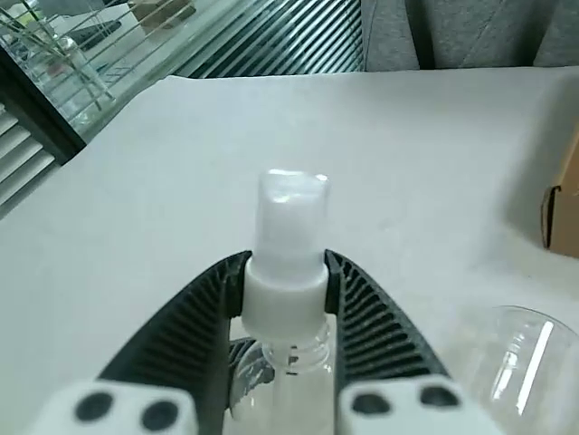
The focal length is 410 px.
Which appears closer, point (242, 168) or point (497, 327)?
point (497, 327)

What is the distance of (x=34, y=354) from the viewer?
0.362m

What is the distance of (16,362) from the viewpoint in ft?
1.195

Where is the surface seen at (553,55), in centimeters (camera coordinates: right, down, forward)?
(24.1, -15.4, 38.7)

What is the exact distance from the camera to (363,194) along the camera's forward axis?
1.197ft

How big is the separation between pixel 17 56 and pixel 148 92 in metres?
0.221

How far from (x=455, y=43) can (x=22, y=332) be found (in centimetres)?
52.6

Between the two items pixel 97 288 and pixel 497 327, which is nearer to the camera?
pixel 497 327

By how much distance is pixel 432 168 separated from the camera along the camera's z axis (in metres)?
0.360

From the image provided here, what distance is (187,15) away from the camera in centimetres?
86.2

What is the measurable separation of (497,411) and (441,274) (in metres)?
0.093

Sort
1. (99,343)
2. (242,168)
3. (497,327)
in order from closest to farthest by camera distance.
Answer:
(497,327) → (99,343) → (242,168)

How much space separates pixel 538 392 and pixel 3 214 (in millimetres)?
692

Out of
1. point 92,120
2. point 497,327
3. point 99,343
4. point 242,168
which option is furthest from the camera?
point 92,120

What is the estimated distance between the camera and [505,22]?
389 millimetres

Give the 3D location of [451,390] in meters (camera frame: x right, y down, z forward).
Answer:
(0.030, 0.034, 0.081)

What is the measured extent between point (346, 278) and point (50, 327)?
36.6cm

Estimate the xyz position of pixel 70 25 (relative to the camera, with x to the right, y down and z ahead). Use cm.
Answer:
(-39.0, -32.5, 69.2)

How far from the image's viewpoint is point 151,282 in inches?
14.66

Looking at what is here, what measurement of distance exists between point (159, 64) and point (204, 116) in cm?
29.4

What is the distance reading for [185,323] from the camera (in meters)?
0.100

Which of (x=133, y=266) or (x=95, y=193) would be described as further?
(x=95, y=193)

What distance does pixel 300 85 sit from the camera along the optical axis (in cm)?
57.5
